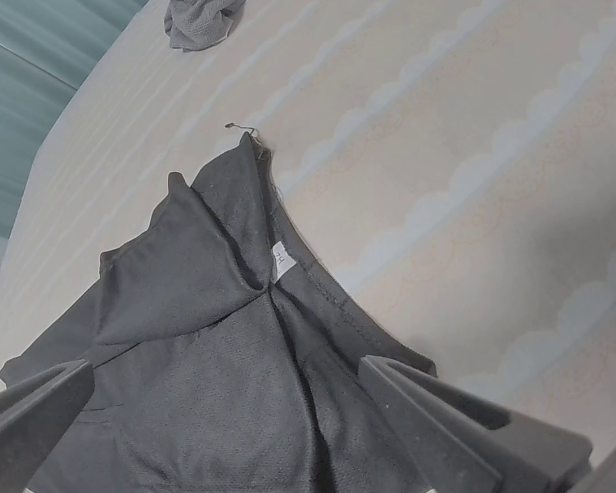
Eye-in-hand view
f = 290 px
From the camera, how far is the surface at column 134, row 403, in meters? I'd say 0.181 meters.
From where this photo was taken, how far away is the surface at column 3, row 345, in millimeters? Roughly 448 millimeters.
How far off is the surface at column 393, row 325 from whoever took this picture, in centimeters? Maybe 14.1 centimeters.
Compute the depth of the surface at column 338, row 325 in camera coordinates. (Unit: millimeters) Its depth is about 148 millimeters.
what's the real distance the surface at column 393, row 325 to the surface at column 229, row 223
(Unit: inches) 4.7 inches
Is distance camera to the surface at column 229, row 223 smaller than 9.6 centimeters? Nope
